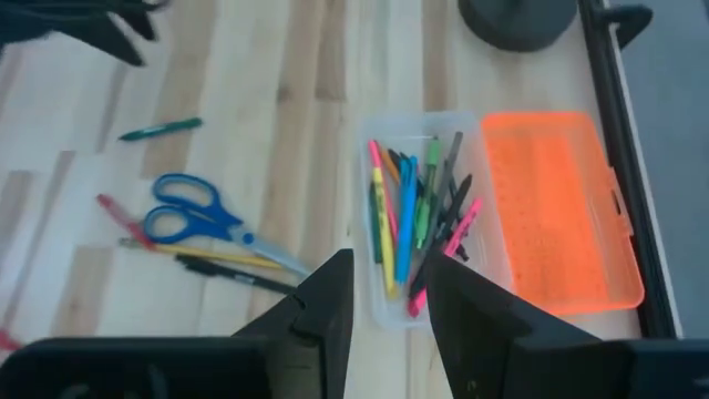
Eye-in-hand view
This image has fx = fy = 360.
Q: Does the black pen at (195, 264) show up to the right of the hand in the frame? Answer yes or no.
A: No
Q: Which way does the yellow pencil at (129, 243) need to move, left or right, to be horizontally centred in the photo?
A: Right
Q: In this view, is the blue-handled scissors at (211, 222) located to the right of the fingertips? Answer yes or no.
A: No
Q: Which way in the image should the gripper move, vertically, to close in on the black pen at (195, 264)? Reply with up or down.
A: Down
